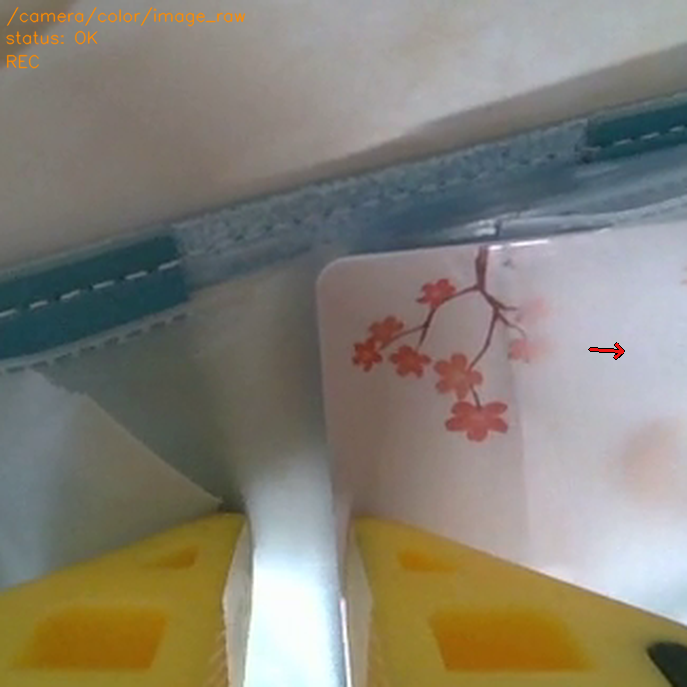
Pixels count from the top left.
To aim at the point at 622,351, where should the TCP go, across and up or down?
0.034 metres to the right and 0.024 metres up

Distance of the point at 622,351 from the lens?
0.087 metres

